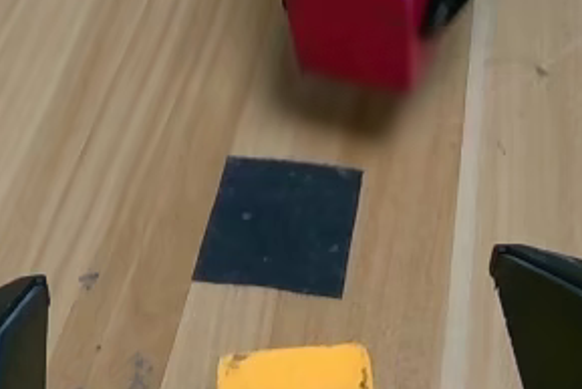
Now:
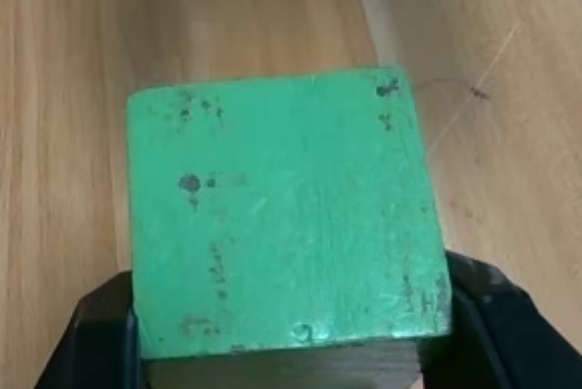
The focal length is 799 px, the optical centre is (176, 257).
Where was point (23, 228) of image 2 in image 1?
[182, 106]
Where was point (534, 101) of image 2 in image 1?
out of view
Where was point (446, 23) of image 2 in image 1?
[534, 23]
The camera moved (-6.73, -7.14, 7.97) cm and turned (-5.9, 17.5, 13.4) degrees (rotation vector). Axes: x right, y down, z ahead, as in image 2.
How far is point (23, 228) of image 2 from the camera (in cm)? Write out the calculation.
Match in image 1: (182, 106)
Lens distortion: small
Corrected for the turn = (182, 106) rotated by (5.9, -17.5, -13.4) degrees = (-120, 41)
Parallax in y = 41 - 228 = -187 px
Pixels from centre = 41 - 257 = -216 px
Depth = (focal length * move down - pixels from centre * move ahead) / parallax = (799 * (-7.14) - (-216) * 7.97) / (-187) = (-5704.86 - (-1721.52)) / (-187) = -3983.34 / (-187) = 21.3 cm
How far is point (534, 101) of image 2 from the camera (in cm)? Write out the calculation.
Match in image 1: out of view, so can't triangulate
Estimated depth: about 22.7 cm
